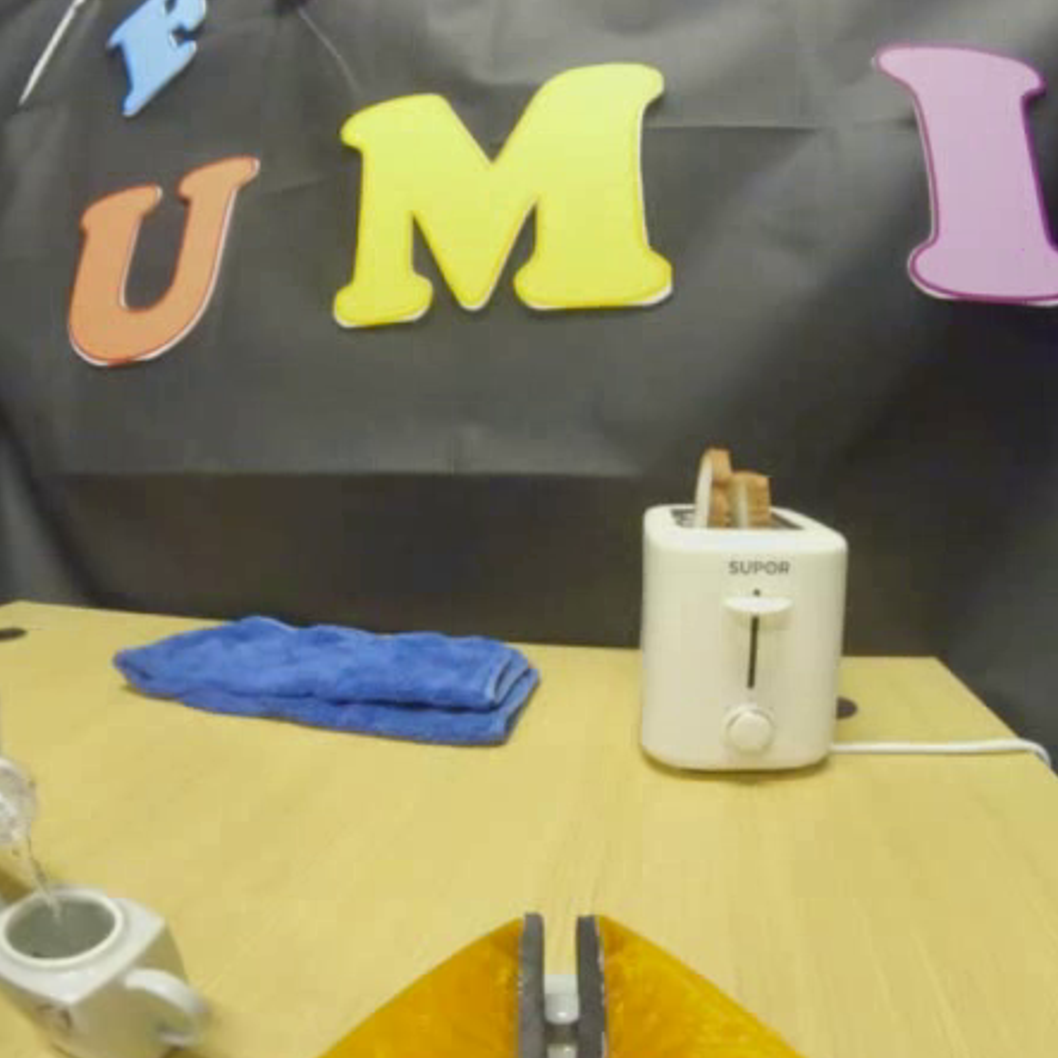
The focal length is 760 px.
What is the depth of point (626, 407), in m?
0.665
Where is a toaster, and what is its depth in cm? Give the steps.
Pixel: (741, 581)
Opposite edges: (641, 636), (841, 641)
Span in the image = sqrt((841 - 641)^2 + (641 - 636)^2) = 200 px
True span ≈ 12.4 cm
Distance = focal length * true span / span in the image = 760 * 12.4 / 200 = 47.1 cm
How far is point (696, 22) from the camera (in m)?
0.562
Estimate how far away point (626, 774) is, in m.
0.475
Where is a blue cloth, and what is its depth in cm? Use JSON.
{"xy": [337, 677], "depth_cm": 58.1}
